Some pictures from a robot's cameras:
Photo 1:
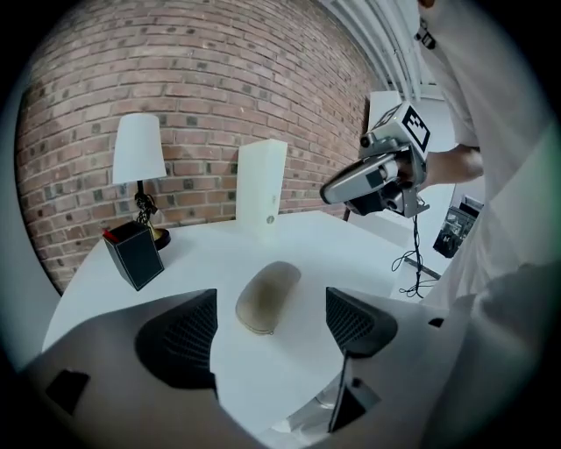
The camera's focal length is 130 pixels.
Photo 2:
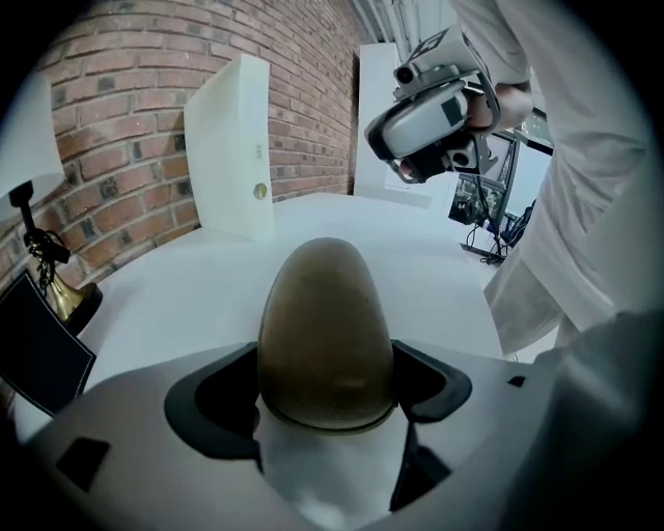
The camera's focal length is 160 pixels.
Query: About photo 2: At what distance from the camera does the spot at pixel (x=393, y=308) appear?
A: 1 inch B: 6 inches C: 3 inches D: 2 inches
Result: B
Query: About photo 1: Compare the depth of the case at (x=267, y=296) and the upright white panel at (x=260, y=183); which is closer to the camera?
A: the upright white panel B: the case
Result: B
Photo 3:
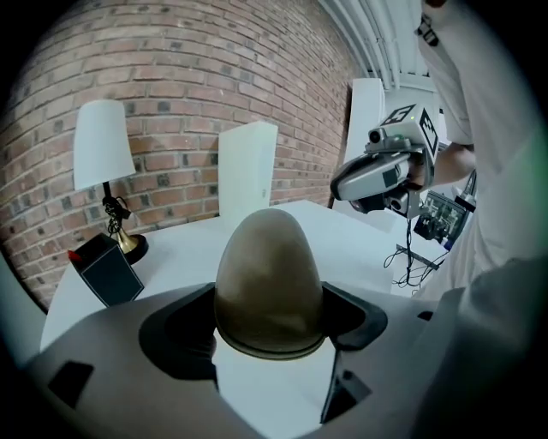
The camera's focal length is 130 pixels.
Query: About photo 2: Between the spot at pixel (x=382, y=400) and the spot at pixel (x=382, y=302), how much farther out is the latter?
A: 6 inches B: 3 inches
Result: B
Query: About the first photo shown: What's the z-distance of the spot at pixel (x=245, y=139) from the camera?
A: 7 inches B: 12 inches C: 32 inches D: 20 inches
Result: D
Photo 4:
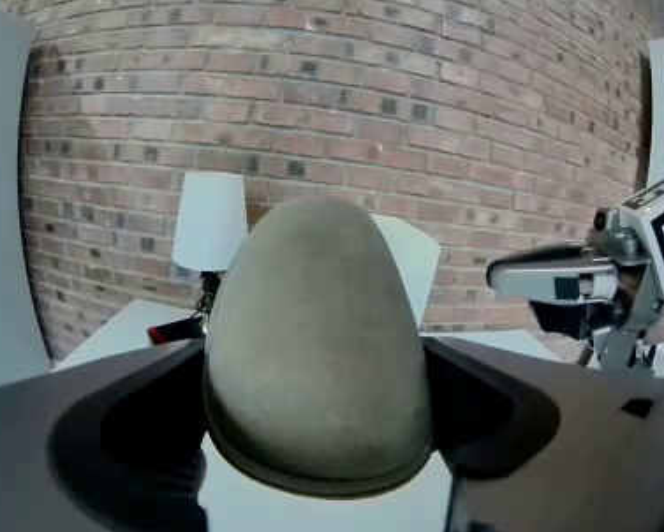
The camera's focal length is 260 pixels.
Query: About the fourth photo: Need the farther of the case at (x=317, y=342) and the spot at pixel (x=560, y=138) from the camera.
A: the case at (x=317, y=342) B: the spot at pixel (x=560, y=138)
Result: B
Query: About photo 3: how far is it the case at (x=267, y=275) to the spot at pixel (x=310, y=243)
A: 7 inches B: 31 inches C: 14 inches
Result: C
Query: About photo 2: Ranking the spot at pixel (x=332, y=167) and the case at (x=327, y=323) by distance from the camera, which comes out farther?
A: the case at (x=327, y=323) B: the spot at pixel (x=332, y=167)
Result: B
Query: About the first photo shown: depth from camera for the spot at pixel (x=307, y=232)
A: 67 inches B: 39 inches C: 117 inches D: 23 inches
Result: D
